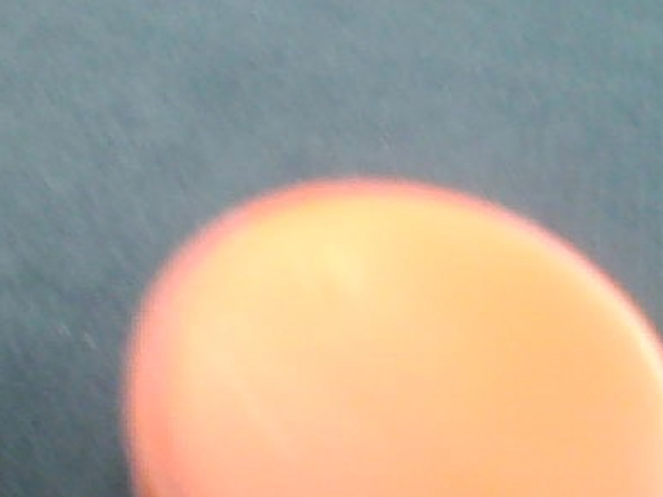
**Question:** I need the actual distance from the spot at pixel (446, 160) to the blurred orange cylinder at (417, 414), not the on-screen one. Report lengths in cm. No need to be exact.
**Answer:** 13 cm

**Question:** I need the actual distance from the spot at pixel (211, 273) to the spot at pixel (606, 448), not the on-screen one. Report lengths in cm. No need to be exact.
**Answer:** 4 cm

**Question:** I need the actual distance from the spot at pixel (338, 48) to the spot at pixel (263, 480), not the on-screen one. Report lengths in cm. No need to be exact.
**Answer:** 17 cm

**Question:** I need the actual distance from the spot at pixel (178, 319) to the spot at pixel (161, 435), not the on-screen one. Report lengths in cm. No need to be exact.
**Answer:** 1 cm

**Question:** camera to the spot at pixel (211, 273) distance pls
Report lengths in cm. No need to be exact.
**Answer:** 8 cm

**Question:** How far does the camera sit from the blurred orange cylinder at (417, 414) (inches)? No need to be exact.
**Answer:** 3 in

